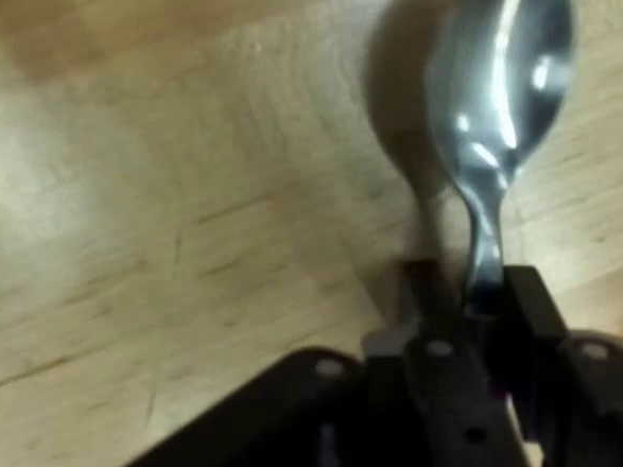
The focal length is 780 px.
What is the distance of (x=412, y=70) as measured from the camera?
159 mm

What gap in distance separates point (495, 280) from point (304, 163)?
0.046 metres

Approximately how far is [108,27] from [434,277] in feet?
0.263

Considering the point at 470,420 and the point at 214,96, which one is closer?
the point at 470,420

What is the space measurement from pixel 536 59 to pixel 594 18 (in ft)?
0.083

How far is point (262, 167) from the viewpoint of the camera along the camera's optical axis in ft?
0.514

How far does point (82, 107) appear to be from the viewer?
0.485 ft

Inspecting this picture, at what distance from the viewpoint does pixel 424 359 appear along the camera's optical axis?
125 mm

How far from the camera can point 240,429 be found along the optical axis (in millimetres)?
106

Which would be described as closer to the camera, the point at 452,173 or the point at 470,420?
the point at 470,420

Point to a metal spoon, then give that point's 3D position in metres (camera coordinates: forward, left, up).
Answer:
(505, 57), at (0.147, -0.037, 0.033)

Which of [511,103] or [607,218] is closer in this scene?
[511,103]

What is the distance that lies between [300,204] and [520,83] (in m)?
0.050

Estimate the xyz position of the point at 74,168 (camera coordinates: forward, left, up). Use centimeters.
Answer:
(15.0, 4.5, 1.2)

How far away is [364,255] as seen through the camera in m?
0.165

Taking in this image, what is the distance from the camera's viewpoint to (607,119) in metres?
0.170

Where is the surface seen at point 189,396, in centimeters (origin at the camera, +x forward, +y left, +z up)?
(16.4, 2.5, -3.4)

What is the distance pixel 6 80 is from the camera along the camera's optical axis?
0.474ft
